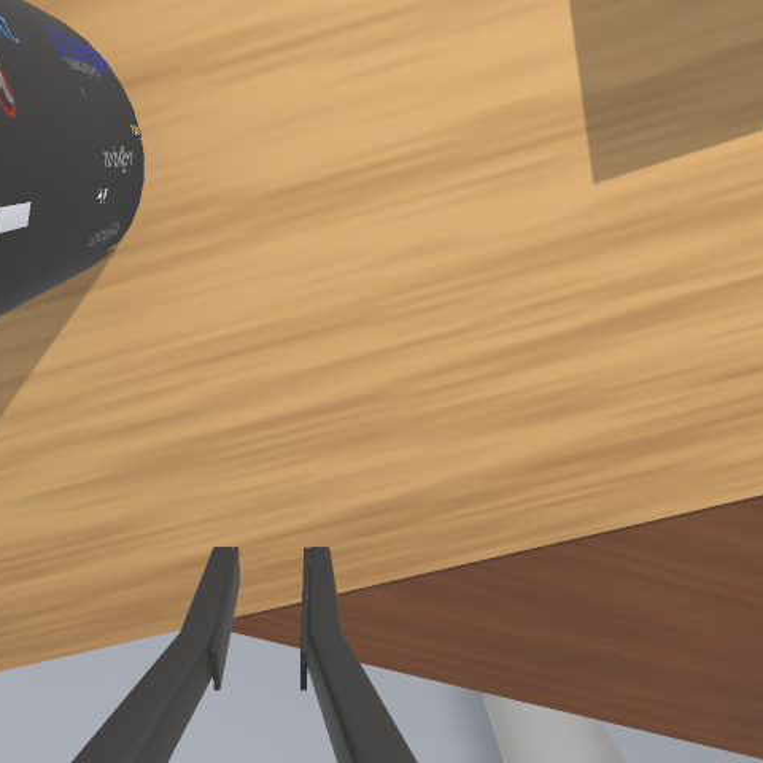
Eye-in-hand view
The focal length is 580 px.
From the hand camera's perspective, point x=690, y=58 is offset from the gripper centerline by 0.110 m up.
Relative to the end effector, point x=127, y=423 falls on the left.
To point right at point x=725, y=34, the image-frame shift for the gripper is up.
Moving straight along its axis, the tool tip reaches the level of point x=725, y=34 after 0.057 m.
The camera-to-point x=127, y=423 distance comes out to 0.179 m.
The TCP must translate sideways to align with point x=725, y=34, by 0.112 m to the right.
